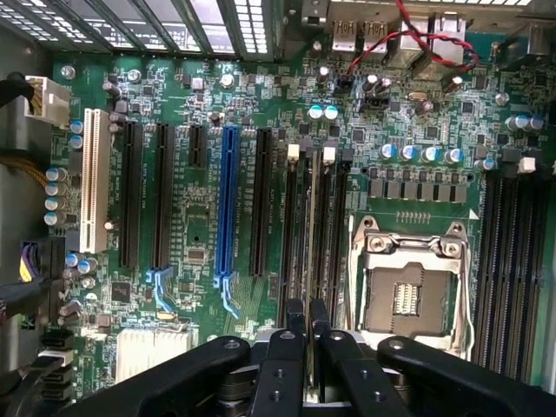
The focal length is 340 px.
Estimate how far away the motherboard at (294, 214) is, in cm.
20.9
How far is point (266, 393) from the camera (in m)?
0.08
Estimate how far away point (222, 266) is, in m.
0.21
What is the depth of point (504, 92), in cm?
20.7
